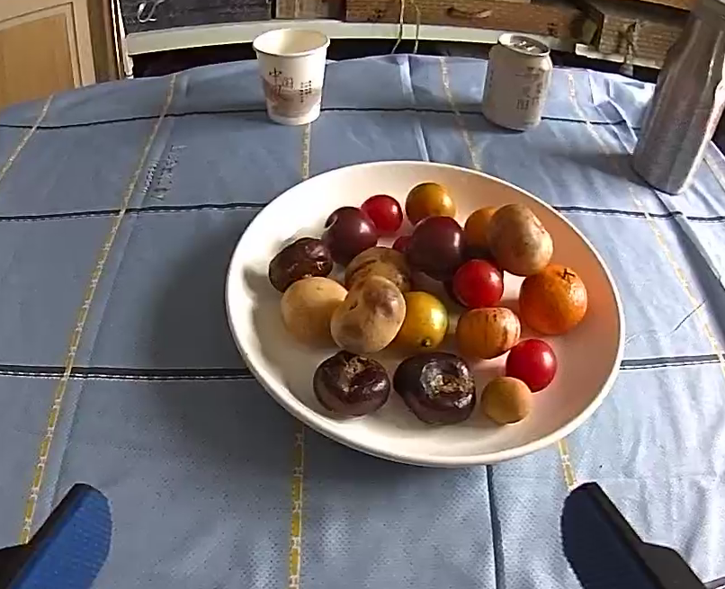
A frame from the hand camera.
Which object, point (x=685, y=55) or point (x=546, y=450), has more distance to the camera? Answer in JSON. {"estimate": "point (x=685, y=55)"}
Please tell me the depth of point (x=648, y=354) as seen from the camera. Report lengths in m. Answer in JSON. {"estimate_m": 0.359}
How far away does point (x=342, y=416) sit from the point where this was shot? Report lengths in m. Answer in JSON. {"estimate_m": 0.292}
